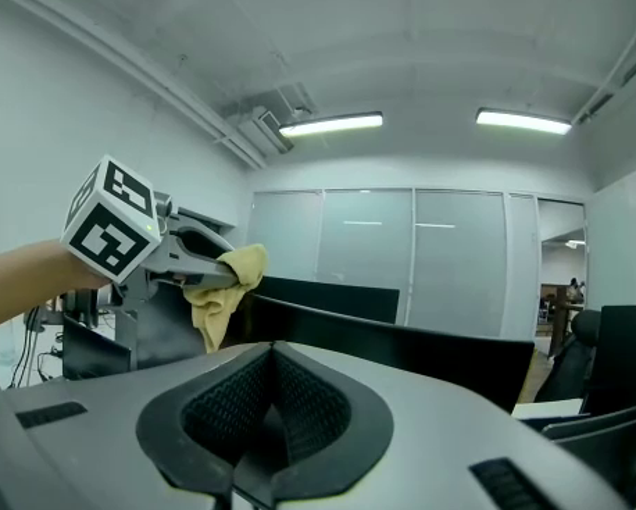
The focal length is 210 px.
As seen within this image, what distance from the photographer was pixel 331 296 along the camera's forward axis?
0.65m

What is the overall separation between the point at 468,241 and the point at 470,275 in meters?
0.41

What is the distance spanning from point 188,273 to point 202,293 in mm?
75

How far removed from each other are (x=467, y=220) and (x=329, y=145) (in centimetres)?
212.3

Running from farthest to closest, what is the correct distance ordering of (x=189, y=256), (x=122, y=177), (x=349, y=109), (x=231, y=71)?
(x=349, y=109) → (x=231, y=71) → (x=189, y=256) → (x=122, y=177)

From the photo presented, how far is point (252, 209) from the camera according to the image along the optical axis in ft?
10.63

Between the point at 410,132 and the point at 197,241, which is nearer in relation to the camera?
the point at 197,241

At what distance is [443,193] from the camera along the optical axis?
245.7cm

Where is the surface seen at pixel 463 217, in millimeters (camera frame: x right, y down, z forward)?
(1794, -423, 2376)

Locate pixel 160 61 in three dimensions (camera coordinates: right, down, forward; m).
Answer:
(-1.711, -2.220, 1.391)

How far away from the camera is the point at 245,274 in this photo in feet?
0.79

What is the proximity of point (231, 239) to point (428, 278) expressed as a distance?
2959mm

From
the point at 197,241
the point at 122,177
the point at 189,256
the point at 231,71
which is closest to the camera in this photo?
the point at 122,177

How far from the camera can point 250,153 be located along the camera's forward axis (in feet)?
9.12

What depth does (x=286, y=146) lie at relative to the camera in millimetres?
2982

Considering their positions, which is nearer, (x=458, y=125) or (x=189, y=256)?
(x=189, y=256)

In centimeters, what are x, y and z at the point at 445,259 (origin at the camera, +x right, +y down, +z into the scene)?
(152.8, 6.7, 241.3)

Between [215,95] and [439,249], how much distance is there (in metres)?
3.66

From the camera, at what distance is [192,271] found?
190 millimetres

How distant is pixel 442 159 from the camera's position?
246.5 centimetres

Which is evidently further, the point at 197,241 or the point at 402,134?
the point at 402,134

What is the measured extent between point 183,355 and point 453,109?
12.251ft

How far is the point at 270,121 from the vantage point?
240.6 centimetres
